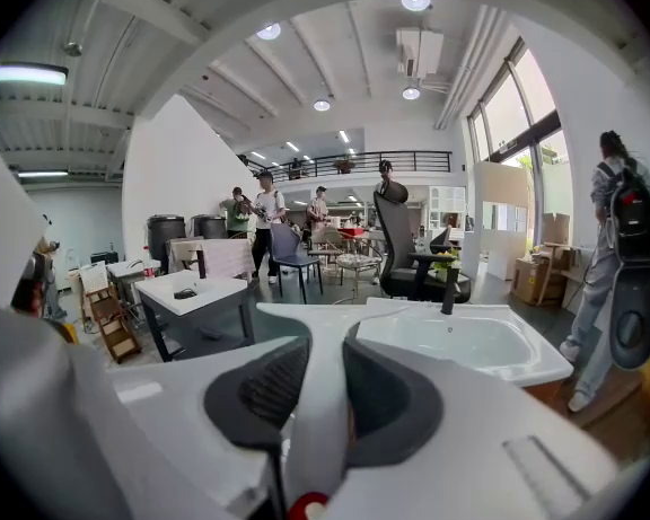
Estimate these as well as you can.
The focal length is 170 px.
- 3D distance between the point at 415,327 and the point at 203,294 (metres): 0.91
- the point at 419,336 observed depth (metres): 0.49
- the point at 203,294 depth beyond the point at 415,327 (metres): 0.20
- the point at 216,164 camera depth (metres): 3.11
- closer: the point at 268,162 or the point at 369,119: point at 369,119
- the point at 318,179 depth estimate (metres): 6.12
